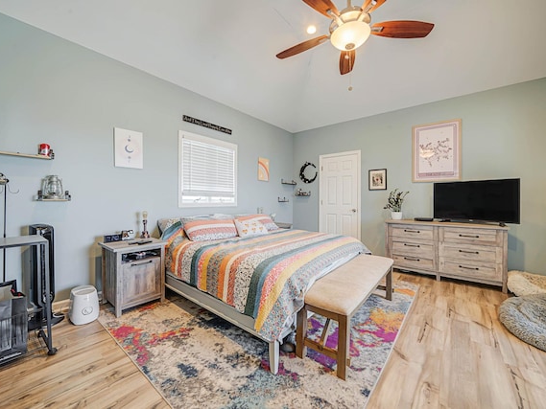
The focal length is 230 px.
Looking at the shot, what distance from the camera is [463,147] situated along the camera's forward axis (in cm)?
357

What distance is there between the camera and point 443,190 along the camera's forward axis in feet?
11.6

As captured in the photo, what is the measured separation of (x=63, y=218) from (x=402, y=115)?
16.7 feet

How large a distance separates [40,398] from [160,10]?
3330 millimetres

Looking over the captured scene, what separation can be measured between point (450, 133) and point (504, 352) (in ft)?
10.4

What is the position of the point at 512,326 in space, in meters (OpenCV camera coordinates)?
(2.11, 1.07, 2.00)

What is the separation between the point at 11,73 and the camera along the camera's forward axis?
2191 mm

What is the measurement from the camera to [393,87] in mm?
3695

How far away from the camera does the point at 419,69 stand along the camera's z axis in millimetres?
3315

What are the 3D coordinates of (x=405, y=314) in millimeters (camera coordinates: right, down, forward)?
(1367, 1136, 2367)

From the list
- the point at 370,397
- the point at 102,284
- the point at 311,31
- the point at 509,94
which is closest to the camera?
the point at 370,397

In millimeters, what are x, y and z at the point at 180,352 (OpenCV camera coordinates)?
(-702, 1140, 1798)

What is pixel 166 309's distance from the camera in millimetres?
2490

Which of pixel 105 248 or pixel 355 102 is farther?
pixel 355 102

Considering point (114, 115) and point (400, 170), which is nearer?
point (114, 115)

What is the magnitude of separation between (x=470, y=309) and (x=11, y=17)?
211 inches

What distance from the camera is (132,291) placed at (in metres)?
2.43

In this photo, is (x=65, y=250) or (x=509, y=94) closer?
(x=65, y=250)

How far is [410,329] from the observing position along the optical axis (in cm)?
210

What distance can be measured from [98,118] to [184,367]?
2.72 metres

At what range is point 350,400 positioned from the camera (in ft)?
4.44

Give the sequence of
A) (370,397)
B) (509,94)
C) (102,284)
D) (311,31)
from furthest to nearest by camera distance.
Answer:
(509,94) > (102,284) > (311,31) > (370,397)

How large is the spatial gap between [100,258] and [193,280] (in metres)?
1.27
